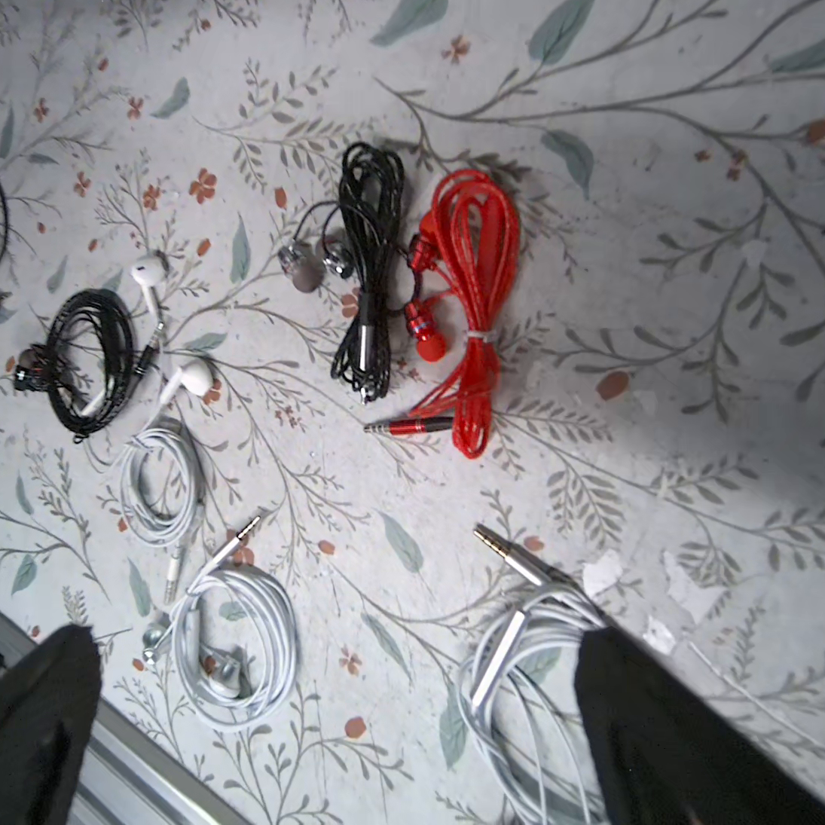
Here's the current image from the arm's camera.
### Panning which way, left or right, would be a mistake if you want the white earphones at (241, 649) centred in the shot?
Right

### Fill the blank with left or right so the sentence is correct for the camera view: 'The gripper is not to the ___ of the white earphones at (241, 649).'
Left

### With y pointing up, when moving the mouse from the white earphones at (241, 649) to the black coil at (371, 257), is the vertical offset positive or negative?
Positive

